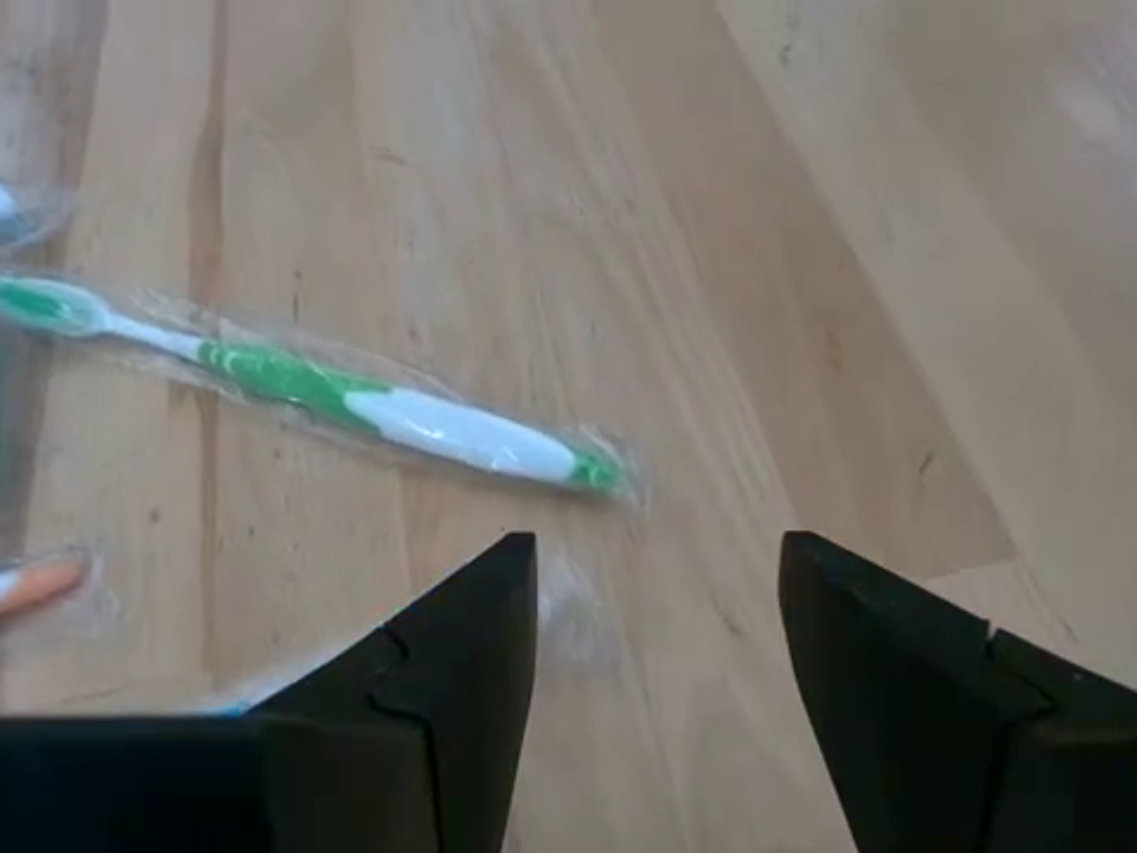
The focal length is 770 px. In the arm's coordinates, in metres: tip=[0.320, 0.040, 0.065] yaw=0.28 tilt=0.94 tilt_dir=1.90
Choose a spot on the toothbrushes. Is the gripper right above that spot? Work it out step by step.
Toothbrushes: pixel (335, 396)
Spot straight below the gripper: (655, 689)
Error right in the picture ≈ -0.079 m
Error up in the picture ≈ 0.072 m
Picture right, in the arm's axes = (cos(yaw), sin(yaw)) = (cos(0.28), sin(0.28)) = (0.961, 0.276)
Picture up, in the arm's axes = (-sin(yaw), cos(yaw)) = (-0.276, 0.961)
Move = error right × picture right + error up × picture up = -0.079 × (0.961, 0.276) + 0.072 × (-0.276, 0.961) = (-0.096, 0.047) m
Target = tip + move = (0.320, 0.040) + (-0.096, 0.047) = (0.224, 0.087) m
Distance to move = √((-0.096)² + 0.047²) = 0.107 m
Lined up (within 0.02 m)? 0.107 ≥ 0.02, so no
